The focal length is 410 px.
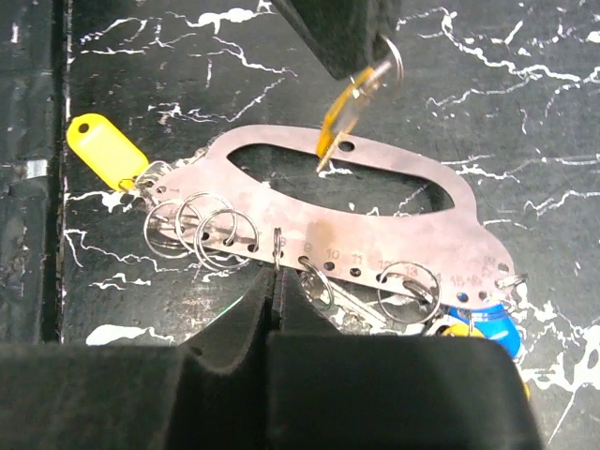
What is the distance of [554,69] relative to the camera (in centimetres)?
21.6

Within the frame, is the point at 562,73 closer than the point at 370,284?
No

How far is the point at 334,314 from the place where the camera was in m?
0.182

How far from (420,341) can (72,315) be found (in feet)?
0.623

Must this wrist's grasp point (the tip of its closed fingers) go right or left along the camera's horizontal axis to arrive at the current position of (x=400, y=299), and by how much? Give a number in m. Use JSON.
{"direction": "right", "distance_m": 0.054}

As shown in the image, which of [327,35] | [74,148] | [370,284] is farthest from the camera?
[74,148]

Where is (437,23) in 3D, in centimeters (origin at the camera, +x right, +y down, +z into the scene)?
(7.4, -10.9, 22.0)

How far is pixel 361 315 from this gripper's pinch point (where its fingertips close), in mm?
53

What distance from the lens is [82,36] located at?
214 mm

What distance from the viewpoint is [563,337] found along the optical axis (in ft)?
0.609

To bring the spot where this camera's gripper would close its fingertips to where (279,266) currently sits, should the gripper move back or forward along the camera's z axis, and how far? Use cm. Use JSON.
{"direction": "forward", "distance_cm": 2.7}

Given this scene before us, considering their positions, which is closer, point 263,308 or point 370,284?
point 263,308

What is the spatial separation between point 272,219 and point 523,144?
13.4 centimetres

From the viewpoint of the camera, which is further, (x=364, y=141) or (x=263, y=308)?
(x=364, y=141)

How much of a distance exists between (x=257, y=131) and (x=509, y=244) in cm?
13.4

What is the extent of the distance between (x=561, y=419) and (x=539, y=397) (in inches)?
0.49

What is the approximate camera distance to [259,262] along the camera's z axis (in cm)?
18.7

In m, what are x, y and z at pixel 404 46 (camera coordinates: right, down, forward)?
(0.056, -0.095, 0.216)

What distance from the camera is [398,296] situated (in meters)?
0.183

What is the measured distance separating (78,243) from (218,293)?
2.81 inches

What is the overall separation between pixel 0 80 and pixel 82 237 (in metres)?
0.099

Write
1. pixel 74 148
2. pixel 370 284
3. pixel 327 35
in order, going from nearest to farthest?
pixel 327 35, pixel 370 284, pixel 74 148

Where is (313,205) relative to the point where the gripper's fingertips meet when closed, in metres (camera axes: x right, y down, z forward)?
(0.015, -0.028, 0.040)

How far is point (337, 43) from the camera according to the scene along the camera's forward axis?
101mm

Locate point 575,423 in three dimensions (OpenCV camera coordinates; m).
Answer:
(0.122, 0.088, 0.178)

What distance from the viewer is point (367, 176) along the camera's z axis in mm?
200

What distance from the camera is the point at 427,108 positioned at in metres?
0.209
